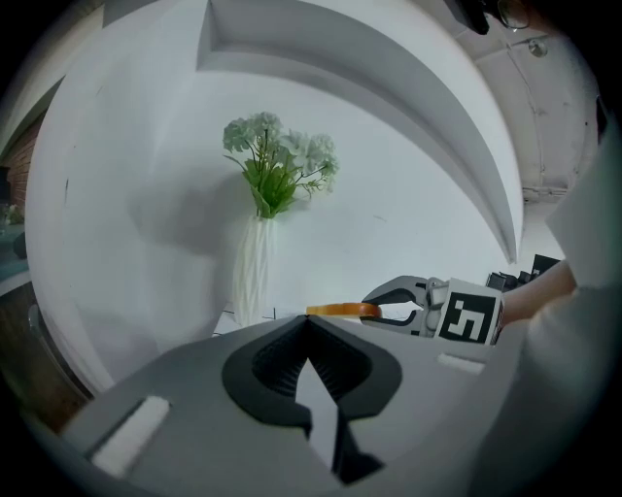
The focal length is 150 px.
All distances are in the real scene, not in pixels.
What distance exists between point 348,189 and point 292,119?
208mm

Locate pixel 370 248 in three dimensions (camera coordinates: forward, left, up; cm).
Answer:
(38.0, -16.6, -0.4)

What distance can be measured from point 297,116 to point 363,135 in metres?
0.17

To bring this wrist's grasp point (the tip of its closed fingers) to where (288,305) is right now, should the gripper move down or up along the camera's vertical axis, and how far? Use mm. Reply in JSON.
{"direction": "down", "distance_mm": 91}

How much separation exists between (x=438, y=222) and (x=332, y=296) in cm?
48.9

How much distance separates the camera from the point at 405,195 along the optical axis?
1.245 ft

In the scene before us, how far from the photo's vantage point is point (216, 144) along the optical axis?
0.24 metres

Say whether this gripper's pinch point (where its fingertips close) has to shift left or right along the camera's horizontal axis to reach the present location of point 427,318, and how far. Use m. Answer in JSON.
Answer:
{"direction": "right", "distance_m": 0.147}

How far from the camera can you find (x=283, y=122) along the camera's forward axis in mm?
263

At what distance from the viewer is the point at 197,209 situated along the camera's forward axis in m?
0.26

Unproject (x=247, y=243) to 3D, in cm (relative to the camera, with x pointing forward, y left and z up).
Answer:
(22.2, 9.9, 0.7)

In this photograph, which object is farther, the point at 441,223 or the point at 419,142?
the point at 441,223

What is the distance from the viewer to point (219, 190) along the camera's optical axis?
262 mm

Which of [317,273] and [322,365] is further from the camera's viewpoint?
[317,273]

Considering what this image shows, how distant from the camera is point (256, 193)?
0.651 ft

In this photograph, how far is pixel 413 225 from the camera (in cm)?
41.0

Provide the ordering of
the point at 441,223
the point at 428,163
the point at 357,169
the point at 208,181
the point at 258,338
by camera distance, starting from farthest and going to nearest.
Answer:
the point at 441,223 → the point at 428,163 → the point at 357,169 → the point at 208,181 → the point at 258,338

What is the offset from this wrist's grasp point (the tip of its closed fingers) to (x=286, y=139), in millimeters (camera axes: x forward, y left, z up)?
(39, 36, 181)

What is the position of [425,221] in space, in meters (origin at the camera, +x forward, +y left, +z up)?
(0.423, -0.396, 0.088)

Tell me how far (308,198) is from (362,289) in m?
0.29

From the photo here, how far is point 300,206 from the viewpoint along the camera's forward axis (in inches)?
12.28

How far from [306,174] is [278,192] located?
50 millimetres

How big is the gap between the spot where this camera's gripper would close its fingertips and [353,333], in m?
0.04

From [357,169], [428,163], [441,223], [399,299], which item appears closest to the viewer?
[399,299]

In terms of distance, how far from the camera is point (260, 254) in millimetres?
228

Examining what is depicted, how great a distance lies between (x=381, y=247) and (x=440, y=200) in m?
0.34

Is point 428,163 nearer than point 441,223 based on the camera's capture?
Yes
